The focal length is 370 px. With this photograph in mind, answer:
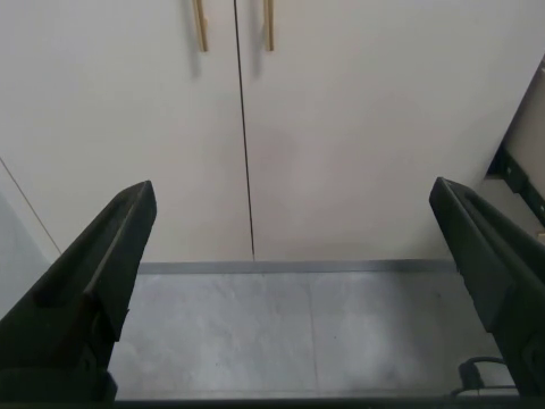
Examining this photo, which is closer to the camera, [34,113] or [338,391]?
[34,113]

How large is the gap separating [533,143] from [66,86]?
0.699 meters

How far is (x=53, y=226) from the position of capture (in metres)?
0.730

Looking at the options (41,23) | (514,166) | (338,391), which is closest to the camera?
(41,23)

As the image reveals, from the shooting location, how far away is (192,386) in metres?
0.746

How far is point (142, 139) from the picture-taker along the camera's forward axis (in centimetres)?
59.4

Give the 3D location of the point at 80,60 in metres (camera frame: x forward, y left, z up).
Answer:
(0.503, 0.264, 0.198)

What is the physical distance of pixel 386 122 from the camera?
58.0cm

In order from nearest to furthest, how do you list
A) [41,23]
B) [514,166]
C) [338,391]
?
[41,23], [514,166], [338,391]

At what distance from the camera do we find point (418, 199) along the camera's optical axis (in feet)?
2.287

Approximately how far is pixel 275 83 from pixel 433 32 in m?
0.218

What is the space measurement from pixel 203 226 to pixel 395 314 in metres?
0.488

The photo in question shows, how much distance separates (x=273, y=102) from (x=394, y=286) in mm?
586

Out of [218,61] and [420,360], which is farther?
[420,360]

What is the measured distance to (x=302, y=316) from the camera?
86.1cm

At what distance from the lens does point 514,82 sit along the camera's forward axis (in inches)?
21.08

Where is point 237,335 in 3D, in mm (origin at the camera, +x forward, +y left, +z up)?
(829, 78, -296)

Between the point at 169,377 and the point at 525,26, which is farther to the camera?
the point at 169,377

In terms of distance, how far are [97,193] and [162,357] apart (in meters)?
0.381

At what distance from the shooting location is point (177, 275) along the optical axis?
948 mm

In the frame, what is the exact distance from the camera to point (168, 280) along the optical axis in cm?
94.0

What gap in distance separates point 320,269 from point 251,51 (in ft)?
1.954

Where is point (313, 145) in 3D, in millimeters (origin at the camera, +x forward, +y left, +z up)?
(612, -68, 96)
